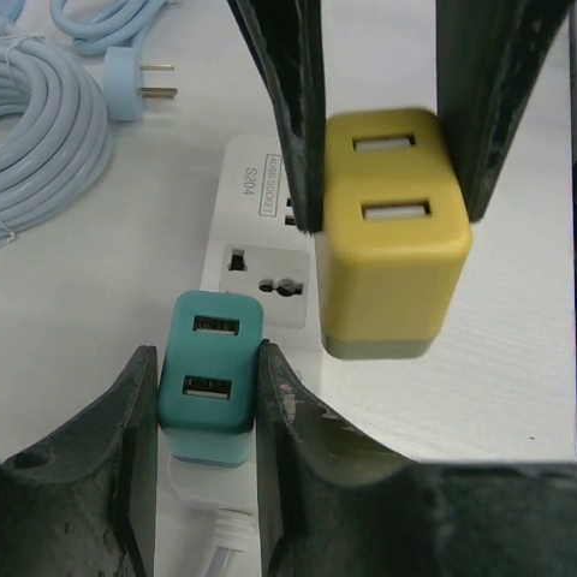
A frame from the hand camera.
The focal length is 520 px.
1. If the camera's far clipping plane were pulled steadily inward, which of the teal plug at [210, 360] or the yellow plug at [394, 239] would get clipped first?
the teal plug
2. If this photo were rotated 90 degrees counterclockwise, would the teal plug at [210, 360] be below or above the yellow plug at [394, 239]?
below
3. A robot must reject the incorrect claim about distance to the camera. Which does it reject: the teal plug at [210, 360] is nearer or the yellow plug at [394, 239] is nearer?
the teal plug is nearer
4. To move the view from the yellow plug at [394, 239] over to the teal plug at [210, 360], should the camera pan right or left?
left
